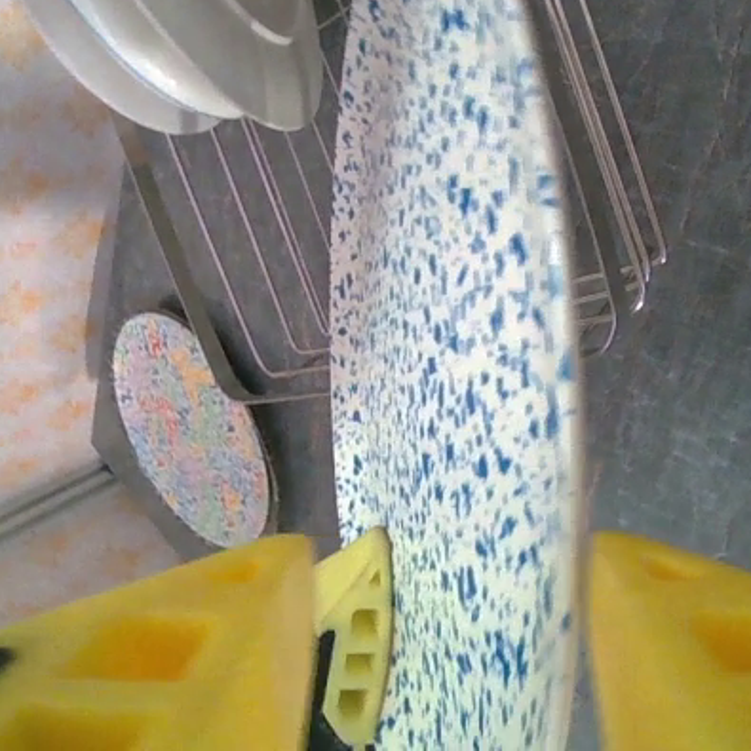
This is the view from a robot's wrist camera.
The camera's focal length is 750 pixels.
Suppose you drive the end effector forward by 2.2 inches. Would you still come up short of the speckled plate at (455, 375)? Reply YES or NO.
YES.
